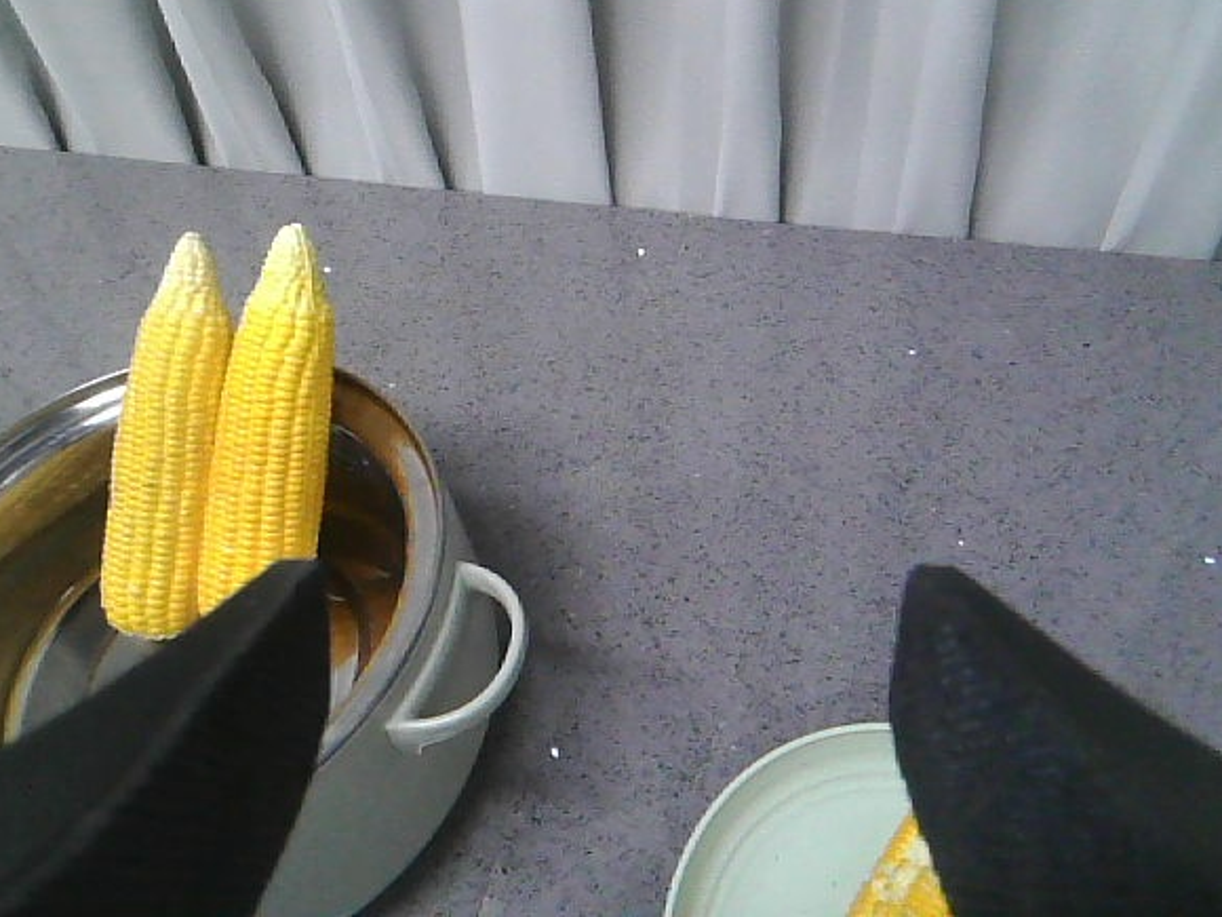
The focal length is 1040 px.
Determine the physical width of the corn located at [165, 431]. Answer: around 4.0 cm
